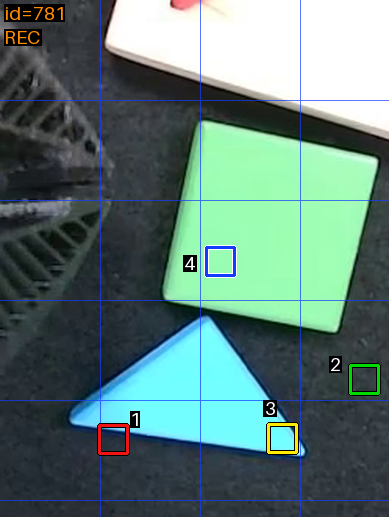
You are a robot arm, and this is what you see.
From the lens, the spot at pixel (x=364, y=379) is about 6.2 in away.
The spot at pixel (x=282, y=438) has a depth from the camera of 5.9 in.
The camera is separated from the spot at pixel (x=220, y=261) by 5.6 in.
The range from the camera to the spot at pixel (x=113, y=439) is 6.1 in.
